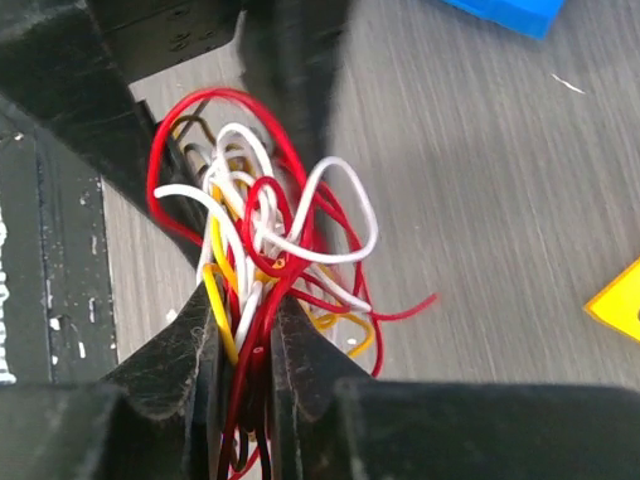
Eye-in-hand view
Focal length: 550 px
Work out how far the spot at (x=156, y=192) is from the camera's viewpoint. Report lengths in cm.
12.5 centimeters.
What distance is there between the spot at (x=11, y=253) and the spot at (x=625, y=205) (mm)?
485 millimeters.
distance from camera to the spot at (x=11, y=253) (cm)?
45.7 centimeters.
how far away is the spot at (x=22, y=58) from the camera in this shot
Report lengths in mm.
85 millimeters.
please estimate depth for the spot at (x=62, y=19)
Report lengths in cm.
8.2 centimeters.
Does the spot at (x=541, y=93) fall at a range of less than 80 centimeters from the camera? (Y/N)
Y.
